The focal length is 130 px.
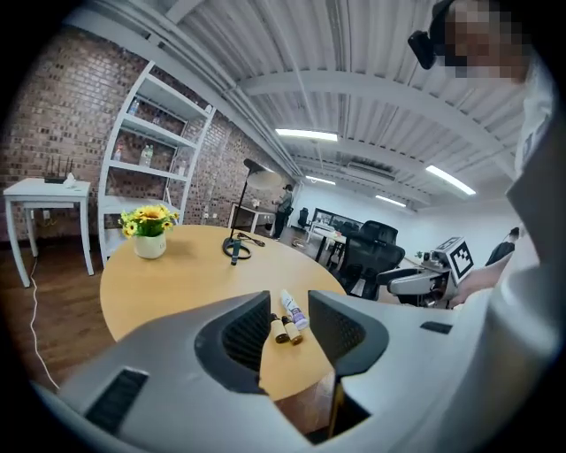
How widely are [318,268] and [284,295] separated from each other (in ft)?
1.390

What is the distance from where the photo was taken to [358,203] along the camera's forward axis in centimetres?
481.6

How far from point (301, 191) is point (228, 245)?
526.1cm

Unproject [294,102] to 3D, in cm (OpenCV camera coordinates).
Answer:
(17.4, -229.9, 203.6)

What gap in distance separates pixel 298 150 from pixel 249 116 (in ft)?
7.714

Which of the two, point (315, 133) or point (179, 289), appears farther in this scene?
point (315, 133)

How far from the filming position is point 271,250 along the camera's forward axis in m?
0.831

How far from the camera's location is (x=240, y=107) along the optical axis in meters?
2.006

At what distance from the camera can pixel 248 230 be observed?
379.1cm

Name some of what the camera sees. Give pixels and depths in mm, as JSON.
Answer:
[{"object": "white bottle", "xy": [295, 311], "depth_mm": 328}, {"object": "brown bottles", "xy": [281, 329], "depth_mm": 261}]

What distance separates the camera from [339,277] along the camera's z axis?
46.63 inches

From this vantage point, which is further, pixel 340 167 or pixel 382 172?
pixel 340 167

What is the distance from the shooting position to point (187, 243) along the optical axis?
0.543 m

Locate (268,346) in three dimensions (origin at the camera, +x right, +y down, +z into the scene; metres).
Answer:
(-0.039, 0.278, 0.234)

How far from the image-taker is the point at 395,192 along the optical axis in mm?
3892

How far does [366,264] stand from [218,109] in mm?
3227

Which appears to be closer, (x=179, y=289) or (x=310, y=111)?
(x=179, y=289)

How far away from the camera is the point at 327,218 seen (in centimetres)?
521.5
